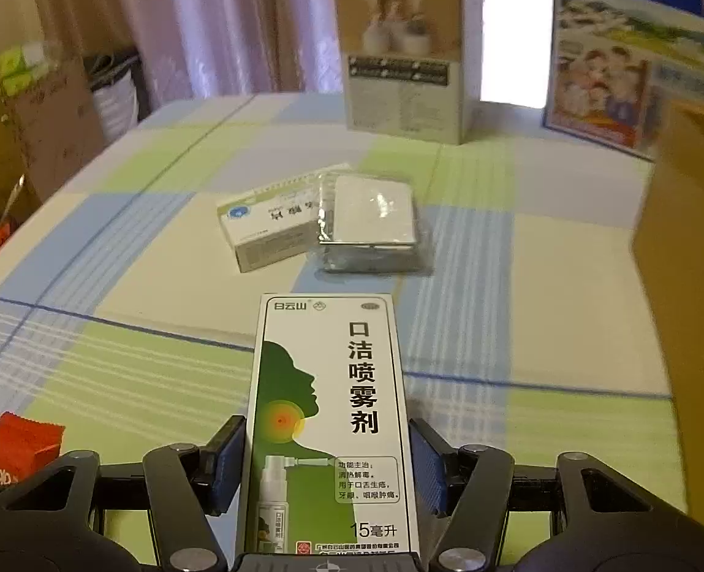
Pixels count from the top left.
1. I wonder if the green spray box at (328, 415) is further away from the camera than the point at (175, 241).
no
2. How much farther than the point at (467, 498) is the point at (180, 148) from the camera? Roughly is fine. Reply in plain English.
41 cm behind.
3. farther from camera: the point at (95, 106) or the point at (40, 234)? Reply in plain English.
The point at (95, 106), I'd say.
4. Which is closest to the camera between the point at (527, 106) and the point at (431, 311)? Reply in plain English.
The point at (431, 311), it seems.
